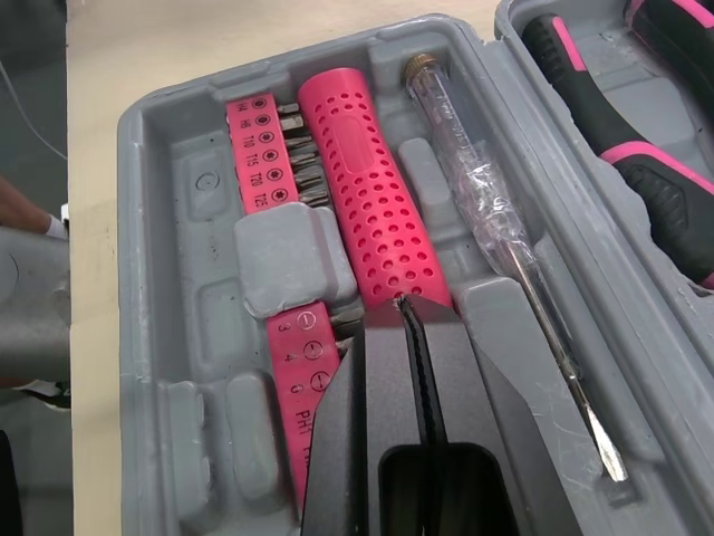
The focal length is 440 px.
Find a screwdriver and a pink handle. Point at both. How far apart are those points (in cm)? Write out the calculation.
Screwdriver: pixel (474, 175), depth ≈ 12.5 cm
Pink handle: pixel (393, 256), depth ≈ 11.4 cm
Gap across the image ≈ 3.4 cm
Depth gap = 12.5 - 11.4 = 1.1 cm
Straight-line distance = √(gap across the image² + depth gap²) = √(3.4² + 1.1²) = 3.6 cm
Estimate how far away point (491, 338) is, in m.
0.101
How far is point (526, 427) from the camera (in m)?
0.061
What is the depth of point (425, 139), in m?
0.141
